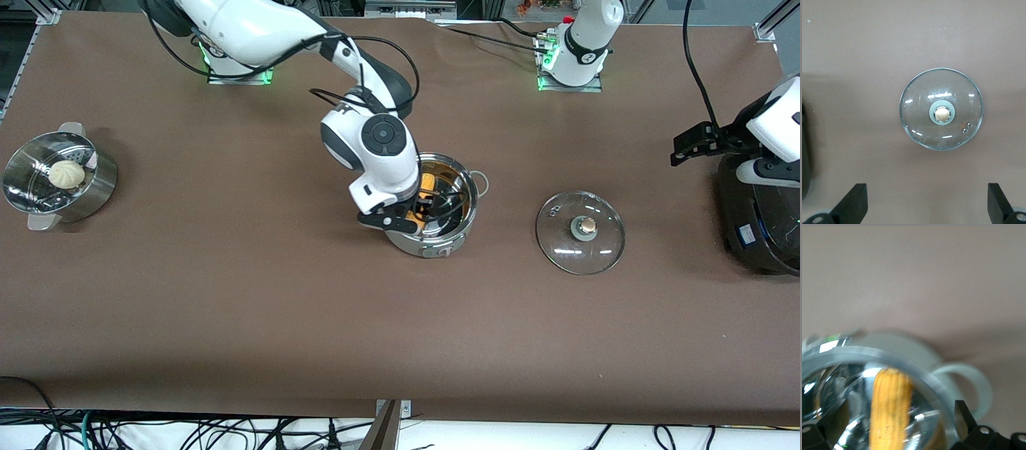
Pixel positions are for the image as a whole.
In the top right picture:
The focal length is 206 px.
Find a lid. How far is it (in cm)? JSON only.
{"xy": [941, 110], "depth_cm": 53.1}
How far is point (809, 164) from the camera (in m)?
0.616
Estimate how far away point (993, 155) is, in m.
0.615
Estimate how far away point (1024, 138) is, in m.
0.607
